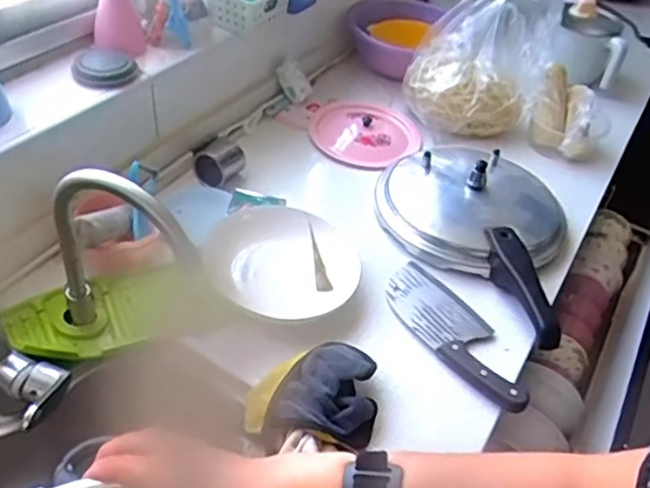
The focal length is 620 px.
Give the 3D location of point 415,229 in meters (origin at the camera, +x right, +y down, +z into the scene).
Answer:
(0.132, -0.022, 0.899)

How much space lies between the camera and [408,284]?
83.6cm

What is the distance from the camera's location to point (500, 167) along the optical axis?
102.6 cm

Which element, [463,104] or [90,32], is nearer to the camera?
[90,32]

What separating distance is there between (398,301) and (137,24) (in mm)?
566

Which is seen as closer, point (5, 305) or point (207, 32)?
point (5, 305)

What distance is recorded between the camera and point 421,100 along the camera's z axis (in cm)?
114.8

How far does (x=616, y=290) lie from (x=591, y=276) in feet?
0.189

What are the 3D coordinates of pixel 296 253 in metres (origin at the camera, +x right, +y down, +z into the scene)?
(-0.039, 0.013, 0.833)

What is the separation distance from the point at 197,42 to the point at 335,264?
44.5 cm

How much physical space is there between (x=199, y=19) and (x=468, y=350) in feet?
2.144

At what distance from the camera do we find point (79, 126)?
2.714 ft

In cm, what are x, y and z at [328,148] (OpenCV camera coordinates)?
(0.6, -17.2, 111.2)

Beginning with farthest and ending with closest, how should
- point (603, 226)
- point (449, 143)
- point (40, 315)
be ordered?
point (603, 226)
point (449, 143)
point (40, 315)

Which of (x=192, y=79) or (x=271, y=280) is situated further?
(x=192, y=79)

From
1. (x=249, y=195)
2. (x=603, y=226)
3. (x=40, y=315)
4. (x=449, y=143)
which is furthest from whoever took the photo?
(x=603, y=226)

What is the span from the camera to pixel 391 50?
1.267 m

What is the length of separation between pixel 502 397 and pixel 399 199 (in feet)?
1.214

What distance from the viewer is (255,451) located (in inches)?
25.83

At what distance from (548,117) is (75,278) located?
33.65 inches

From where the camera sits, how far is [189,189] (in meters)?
0.950

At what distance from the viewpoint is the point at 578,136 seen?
1113 millimetres

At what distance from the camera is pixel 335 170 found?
1.054 meters
